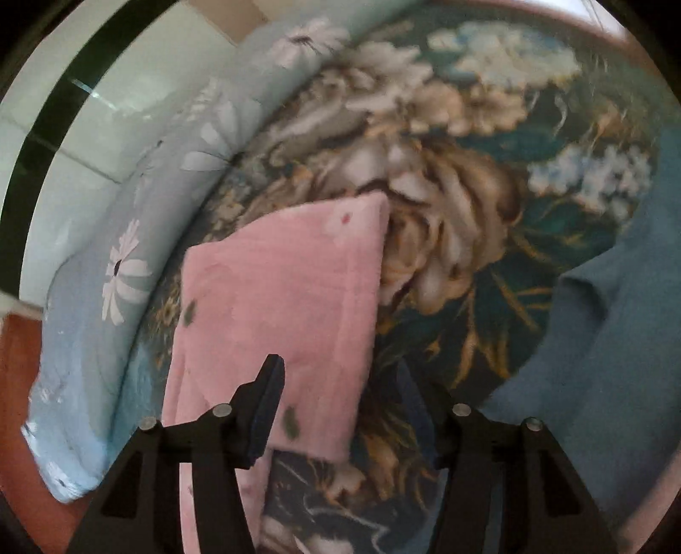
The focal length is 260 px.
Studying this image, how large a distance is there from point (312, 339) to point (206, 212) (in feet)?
0.900

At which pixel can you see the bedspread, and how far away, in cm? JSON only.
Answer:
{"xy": [447, 221], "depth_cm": 15.6}

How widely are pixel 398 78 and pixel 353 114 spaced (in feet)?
0.253

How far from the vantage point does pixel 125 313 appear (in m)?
0.312

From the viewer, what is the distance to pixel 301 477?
15.2cm

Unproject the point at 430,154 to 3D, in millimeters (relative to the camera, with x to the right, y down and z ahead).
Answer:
(72, -109, 176)

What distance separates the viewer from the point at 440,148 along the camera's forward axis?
173mm

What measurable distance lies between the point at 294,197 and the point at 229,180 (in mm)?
149

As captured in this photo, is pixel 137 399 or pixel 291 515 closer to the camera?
pixel 291 515

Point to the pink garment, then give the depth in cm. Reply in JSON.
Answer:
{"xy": [281, 289], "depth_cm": 17.7}

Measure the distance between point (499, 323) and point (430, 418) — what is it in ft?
0.272

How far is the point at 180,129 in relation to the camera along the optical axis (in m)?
0.386

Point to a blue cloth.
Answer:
[596, 341]

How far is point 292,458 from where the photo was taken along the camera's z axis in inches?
6.26

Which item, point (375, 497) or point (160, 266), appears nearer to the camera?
point (375, 497)

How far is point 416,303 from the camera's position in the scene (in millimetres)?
153

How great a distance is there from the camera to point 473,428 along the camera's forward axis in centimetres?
6.4

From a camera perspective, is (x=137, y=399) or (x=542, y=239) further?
(x=137, y=399)

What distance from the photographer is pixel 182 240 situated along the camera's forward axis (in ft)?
1.085

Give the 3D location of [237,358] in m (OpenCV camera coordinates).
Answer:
(-0.074, 0.047, 0.174)
